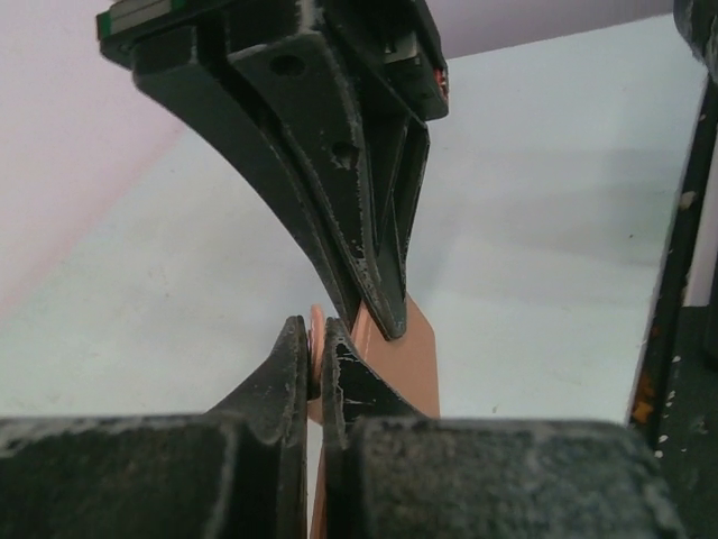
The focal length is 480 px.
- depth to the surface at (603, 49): 43 centimetres
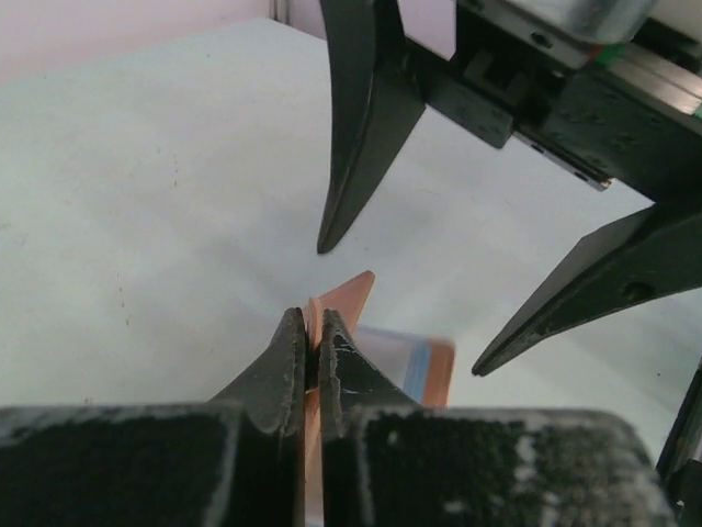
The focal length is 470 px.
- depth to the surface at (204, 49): 64 centimetres
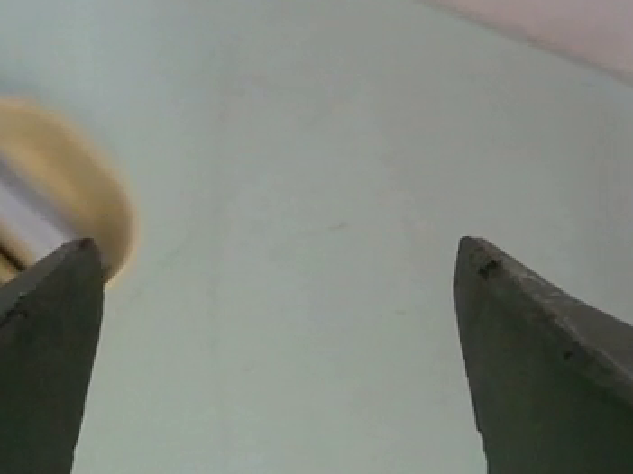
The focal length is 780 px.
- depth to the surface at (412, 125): 51 centimetres
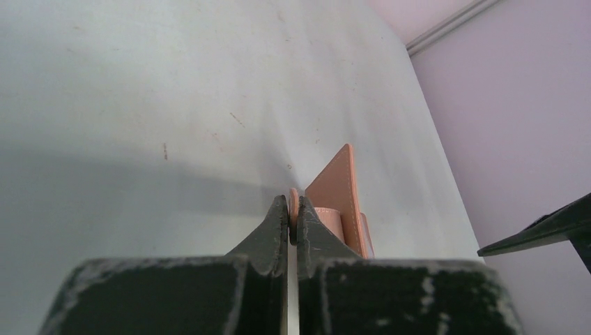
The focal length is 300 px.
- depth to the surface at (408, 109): 58 centimetres
